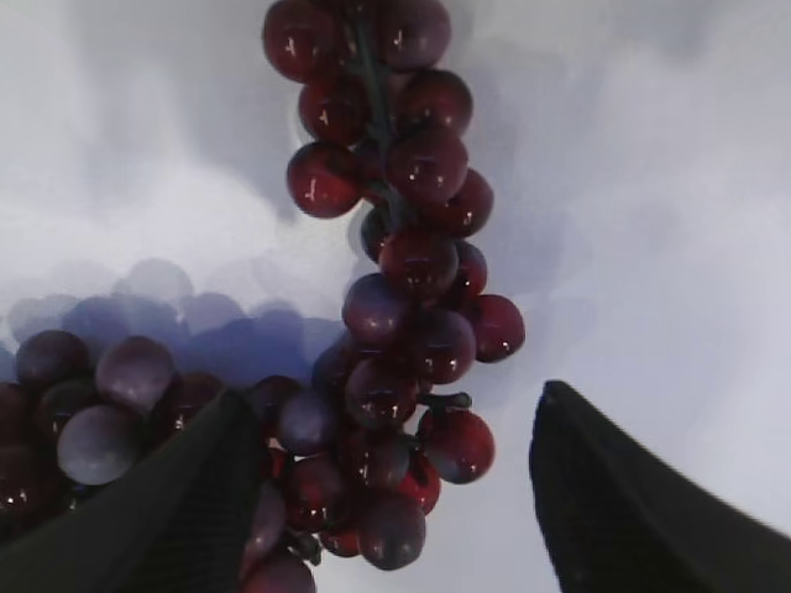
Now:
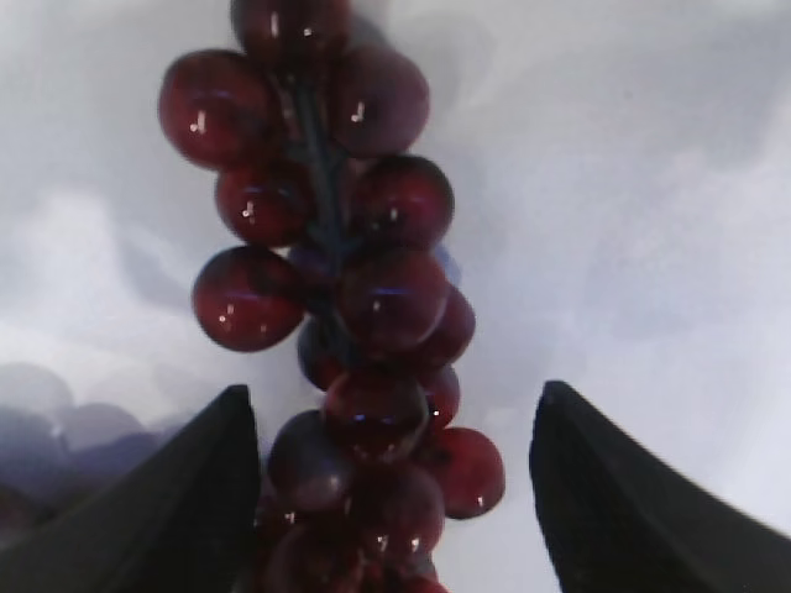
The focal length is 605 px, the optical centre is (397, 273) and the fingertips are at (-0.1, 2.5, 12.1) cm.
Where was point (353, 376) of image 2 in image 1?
[402, 233]
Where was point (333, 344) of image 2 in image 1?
[387, 221]
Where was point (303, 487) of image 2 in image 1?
[368, 322]
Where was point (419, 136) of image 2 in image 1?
[444, 54]
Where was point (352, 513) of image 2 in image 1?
[406, 346]
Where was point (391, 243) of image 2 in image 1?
[424, 127]
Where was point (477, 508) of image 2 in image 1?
[503, 350]
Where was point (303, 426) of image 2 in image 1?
[366, 280]
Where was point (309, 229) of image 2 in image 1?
[366, 126]
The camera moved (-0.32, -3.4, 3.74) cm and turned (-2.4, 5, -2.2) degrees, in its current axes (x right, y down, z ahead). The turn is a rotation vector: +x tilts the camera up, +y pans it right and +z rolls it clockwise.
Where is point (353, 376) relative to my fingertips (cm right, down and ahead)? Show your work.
Same point in image 1: (402, 233)
Lens distortion: small
Corrected for the turn = (402, 233) rotated by (2.4, -5, 2.2) degrees = (351, 206)
Disparity in y = 206 − 376 = -170 px
Pixels from centre = 206 − 273 = -67 px
Depth = (focal length × move down − pixels from centre × move ahead) / disparity = (605 × (-3.4) − (-67) × 3.74) / (-170) = (-2057 − (-250.58)) / (-170) = -1806.42 / (-170) = 10.6 cm
Right of the camera = (x − centre x) × depth / focal length = (353 − 397) × 10.6 / 605 = -0.8 cm
Down from the camera = (y − centre y) × depth / focal length = (376 − 273) × 10.6 / 605 = 1.8 cm
From the fingertips = (right, down, depth) − fingertips = (-0.8, 1.8, 10.6) − (-0.1, 2.5, 12.1) = (-0.7, -0.7, -1.5) cm
Is that point where the fingertips would close? maybe
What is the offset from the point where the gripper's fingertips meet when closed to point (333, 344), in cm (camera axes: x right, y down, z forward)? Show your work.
Same point in image 1: (387, 221)
Lens distortion: small
Corrected for the turn = (387, 221) rotated by (2.4, -5, 2.2) degrees = (336, 194)
Disparity in y = 194 − 344 = -150 px
Pixels from centre = 194 − 273 = -79 px
Depth = (focal length × move down − pixels from centre × move ahead) / disparity = (605 × (-3.4) − (-79) × 3.74) / (-150) = (-2057 − (-295.46)) / (-150) = -1761.54 / (-150) = 11.7 cm
Right of the camera = (x − centre x) × depth / focal length = (333 − 397) × 11.7 / 605 = -1.2 cm
Down from the camera = (y − centre y) × depth / focal length = (344 − 273) × 11.7 / 605 = 1.4 cm
From the fingertips = (right, down, depth) − fingertips = (-1.2, 1.4, 11.7) − (-0.1, 2.5, 12.1) = (-1.1, -1.1, -0.4) cm
Is that point where the fingertips would close? maybe
